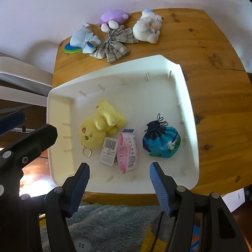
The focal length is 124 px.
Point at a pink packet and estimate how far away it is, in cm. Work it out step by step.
Pixel: (127, 149)
Edges: (126, 129), (126, 172)
Apparent size = 172 − 129 = 43 px
Real size ≈ 8.8 cm
Depth = focal length × real size / apparent size = 124 × 8.8 / 43 = 25.4 cm
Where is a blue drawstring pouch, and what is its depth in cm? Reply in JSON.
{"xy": [161, 141], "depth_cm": 21.3}
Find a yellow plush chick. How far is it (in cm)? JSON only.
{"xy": [98, 125], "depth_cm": 25.4}
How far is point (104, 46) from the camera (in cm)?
32.6
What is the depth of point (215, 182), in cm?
20.0
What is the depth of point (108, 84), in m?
0.292
